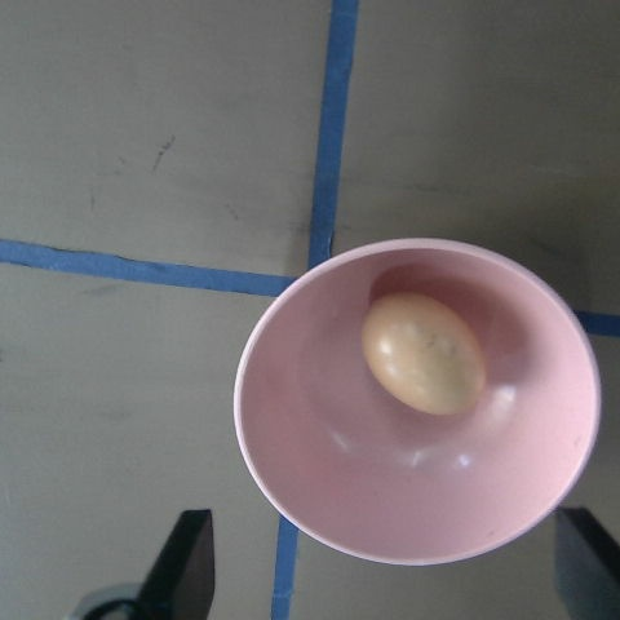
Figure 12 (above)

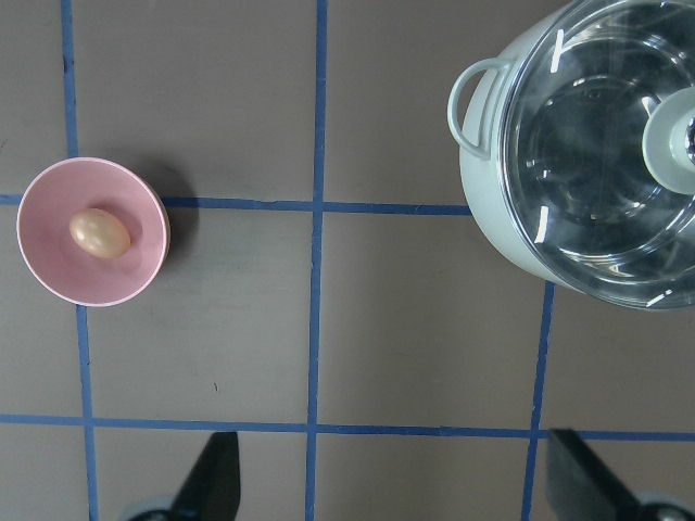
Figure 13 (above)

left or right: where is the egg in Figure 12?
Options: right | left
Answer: right
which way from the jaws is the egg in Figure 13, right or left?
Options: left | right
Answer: left
